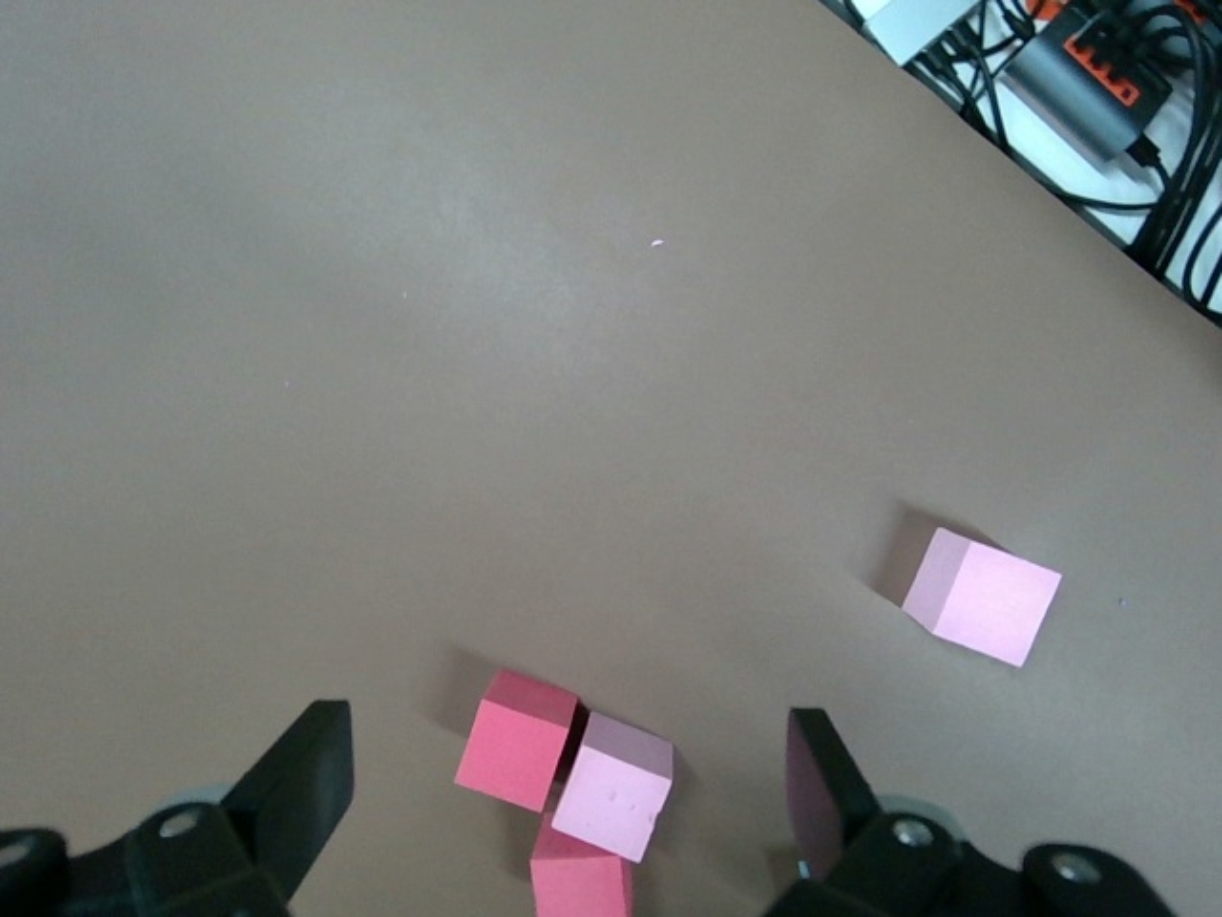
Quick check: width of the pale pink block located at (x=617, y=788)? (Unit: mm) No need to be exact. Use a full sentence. The span of the pale pink block located at (x=617, y=788) from edge to edge is 61 mm.
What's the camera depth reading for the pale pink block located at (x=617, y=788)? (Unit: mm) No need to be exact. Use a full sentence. The pale pink block located at (x=617, y=788) is at a depth of 473 mm.
